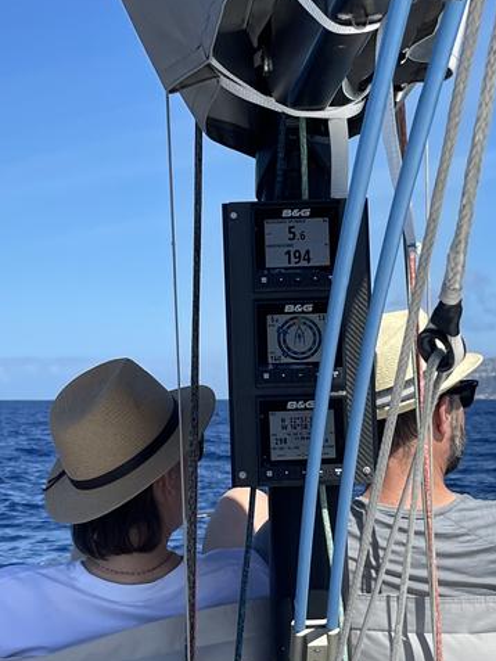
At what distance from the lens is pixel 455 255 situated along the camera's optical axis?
1402 millimetres

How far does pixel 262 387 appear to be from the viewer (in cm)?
220

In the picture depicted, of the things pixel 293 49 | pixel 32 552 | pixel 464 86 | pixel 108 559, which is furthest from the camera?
pixel 32 552

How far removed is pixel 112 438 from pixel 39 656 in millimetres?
467

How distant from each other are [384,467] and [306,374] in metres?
0.59

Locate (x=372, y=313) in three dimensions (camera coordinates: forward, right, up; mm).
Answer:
(1633, 180, 24)

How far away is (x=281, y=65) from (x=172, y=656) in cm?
118

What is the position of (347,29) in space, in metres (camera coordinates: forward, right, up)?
(1.69, 0.15, 0.45)

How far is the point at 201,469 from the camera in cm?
1666

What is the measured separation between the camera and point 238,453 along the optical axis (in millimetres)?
2207

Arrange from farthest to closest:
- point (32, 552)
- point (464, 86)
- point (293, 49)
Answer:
point (32, 552) > point (293, 49) > point (464, 86)

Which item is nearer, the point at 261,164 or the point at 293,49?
the point at 293,49

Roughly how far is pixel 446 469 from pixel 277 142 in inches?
37.3

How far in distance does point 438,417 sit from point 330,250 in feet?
2.22

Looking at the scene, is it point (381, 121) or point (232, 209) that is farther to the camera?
point (232, 209)

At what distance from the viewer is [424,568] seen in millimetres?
2497

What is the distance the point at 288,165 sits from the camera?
2.32 m

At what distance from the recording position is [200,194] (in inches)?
90.2

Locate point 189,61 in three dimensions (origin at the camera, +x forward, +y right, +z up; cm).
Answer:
(203, -11, 48)

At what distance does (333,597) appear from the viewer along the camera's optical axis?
2.00 metres

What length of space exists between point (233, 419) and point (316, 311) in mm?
267

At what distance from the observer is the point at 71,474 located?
2426 mm

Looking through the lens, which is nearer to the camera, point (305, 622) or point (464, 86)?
point (464, 86)
